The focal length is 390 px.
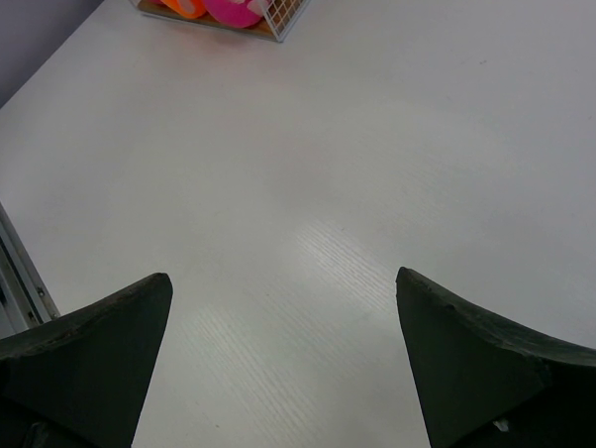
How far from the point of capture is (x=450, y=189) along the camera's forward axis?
348mm

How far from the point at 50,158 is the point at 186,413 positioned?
0.44 meters

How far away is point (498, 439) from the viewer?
74 mm

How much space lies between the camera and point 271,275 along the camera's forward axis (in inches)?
14.85

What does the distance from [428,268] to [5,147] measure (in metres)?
0.68

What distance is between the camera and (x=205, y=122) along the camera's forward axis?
48.8 centimetres

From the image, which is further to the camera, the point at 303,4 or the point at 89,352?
the point at 303,4

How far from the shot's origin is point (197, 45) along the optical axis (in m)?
0.55

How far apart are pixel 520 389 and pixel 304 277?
0.988ft

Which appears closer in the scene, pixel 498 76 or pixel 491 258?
pixel 491 258

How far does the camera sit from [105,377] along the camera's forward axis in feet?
0.32

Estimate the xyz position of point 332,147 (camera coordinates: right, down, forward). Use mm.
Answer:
(35, -80, 409)

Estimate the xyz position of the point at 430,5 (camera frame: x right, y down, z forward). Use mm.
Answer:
(147, -243, 435)

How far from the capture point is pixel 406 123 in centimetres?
38.9

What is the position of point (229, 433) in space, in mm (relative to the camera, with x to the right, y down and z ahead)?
(-60, 181, 334)

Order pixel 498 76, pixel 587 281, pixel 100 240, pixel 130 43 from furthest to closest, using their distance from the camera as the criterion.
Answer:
1. pixel 130 43
2. pixel 100 240
3. pixel 498 76
4. pixel 587 281

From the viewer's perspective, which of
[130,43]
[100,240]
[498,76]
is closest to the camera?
[498,76]

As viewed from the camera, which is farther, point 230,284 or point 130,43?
point 130,43

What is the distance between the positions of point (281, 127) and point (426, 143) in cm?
16.0

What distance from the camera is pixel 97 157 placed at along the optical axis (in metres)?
0.54

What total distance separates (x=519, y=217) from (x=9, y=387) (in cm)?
34.5

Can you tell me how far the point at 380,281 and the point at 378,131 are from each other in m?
0.15

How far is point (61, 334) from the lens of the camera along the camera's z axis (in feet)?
0.28
